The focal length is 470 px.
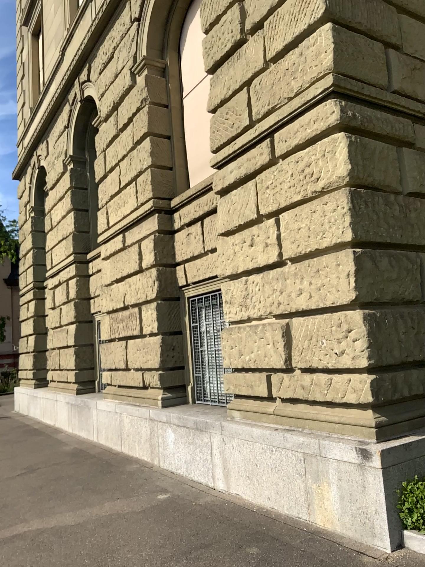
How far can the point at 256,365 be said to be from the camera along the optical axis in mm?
4707

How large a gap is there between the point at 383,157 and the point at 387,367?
6.22ft

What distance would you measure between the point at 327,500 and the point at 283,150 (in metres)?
3.09

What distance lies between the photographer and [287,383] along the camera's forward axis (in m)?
4.35

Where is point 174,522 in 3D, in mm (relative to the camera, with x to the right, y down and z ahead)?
(-314, 2098, 4055)

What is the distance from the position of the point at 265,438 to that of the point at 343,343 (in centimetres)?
120

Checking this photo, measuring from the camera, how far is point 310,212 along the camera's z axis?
4.18m

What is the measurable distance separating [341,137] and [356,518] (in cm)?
301

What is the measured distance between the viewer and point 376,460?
3.38 meters

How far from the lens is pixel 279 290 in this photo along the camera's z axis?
14.7 feet

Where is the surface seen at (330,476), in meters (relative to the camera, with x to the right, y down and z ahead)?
(0.93, 1.56, 3.72)

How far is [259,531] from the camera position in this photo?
3662 mm

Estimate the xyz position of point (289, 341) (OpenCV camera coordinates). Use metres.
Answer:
(0.71, 0.58, 4.31)

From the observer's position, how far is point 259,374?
4676 millimetres

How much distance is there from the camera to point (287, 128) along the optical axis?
456cm

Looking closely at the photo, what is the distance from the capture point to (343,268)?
153 inches
